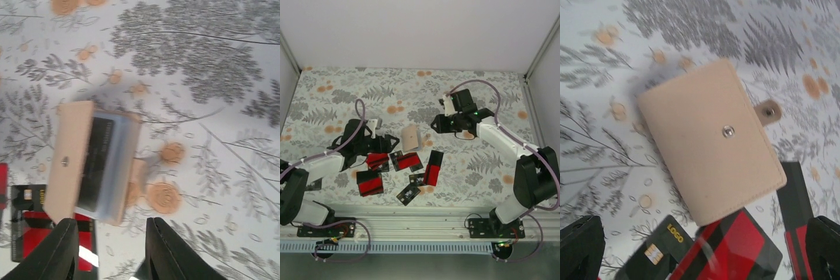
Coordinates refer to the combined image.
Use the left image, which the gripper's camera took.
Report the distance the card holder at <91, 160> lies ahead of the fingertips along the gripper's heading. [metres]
0.13 metres.
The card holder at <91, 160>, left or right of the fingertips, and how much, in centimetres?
2 centimetres left.
